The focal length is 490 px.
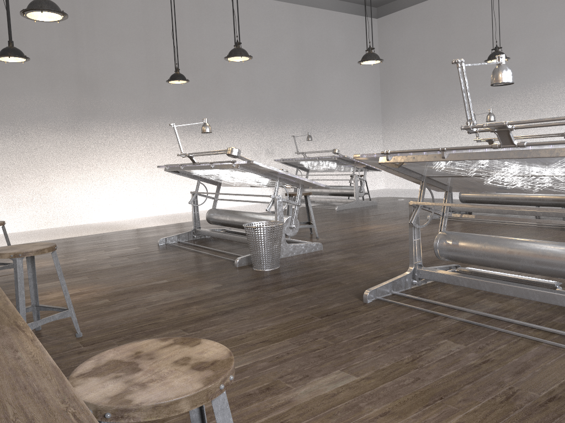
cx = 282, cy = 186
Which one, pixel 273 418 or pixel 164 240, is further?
pixel 164 240

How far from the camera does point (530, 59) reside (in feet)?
31.1

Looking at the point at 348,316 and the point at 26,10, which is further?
the point at 26,10

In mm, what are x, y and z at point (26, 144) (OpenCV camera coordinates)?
(-4063, -667, 7747)

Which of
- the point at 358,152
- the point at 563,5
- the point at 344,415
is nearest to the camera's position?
the point at 344,415

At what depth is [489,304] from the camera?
111 inches

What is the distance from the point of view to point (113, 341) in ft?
8.42

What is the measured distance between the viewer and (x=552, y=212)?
18.3 feet

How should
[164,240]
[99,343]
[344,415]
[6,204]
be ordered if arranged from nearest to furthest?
1. [344,415]
2. [99,343]
3. [164,240]
4. [6,204]

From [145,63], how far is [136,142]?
4.83 feet

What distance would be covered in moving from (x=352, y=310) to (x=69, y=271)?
2.80 meters

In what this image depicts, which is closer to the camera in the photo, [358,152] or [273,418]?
[273,418]

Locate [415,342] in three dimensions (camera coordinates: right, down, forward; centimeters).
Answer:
(63, 74, 232)

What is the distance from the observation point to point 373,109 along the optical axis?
40.8 ft

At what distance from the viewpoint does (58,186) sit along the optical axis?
8.04m

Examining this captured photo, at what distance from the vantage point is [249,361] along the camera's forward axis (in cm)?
222

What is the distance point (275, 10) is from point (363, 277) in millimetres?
8328

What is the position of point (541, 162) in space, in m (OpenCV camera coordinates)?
(1.26, -0.12, 2.38)

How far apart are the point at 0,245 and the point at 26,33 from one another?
3507 mm

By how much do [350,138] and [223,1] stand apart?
437cm

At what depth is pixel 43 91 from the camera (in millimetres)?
7888

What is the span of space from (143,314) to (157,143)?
6.39 m

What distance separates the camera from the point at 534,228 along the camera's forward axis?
5300mm
